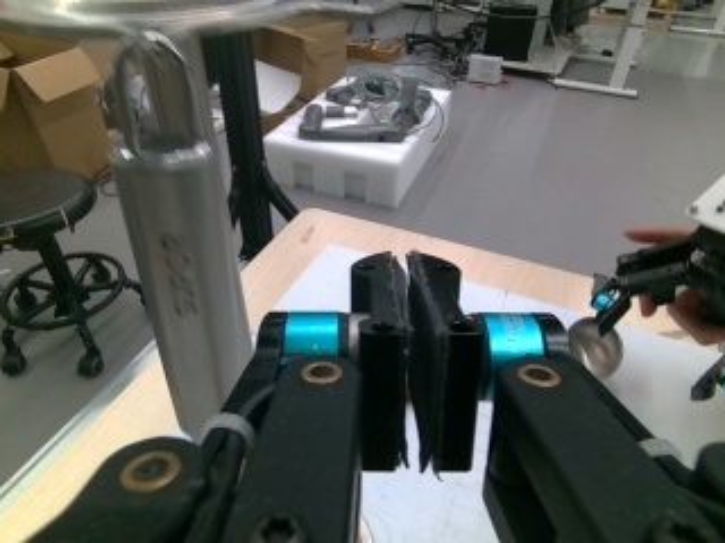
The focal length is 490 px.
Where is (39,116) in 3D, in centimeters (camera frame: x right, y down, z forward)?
(-116.1, -55.8, 173.3)

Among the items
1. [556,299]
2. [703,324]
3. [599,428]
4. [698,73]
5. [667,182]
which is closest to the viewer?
[599,428]

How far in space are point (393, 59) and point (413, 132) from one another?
1504 mm

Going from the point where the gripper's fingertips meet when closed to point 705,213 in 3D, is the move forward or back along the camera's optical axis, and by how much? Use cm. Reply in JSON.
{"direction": "forward", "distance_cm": 24.2}

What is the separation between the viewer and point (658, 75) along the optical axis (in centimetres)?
330.7

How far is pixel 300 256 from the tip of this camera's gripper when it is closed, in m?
0.589

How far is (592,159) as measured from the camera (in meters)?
2.300

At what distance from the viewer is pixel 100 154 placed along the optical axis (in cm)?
203.0

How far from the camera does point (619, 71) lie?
9.762 feet

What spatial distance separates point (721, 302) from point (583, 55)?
3727 millimetres

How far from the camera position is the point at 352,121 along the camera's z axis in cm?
208.1

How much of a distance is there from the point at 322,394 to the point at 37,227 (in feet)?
4.168

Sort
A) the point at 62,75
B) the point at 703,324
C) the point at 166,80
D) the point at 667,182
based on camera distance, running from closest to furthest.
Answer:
the point at 166,80, the point at 703,324, the point at 62,75, the point at 667,182

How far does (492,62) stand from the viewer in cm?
302.6

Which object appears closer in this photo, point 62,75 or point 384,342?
point 384,342

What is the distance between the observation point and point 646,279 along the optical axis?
402 mm

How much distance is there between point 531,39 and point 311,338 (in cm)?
355.4

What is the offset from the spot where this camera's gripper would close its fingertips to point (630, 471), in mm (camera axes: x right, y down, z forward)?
(22, 15, -59)

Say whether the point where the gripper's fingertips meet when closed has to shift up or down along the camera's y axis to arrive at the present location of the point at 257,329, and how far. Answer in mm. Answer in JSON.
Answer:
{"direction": "down", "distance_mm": 60}

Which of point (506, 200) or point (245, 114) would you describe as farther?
point (506, 200)

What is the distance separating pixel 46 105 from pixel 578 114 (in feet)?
8.363

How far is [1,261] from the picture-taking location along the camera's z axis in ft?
5.375

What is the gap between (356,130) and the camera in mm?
1980

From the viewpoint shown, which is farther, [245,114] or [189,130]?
[245,114]

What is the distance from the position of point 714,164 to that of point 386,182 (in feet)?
5.264

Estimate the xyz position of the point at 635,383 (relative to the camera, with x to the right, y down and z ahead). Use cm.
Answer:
(29.0, 12.0, 52.6)

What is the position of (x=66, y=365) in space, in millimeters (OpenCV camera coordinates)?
(-802, 255, 1312)
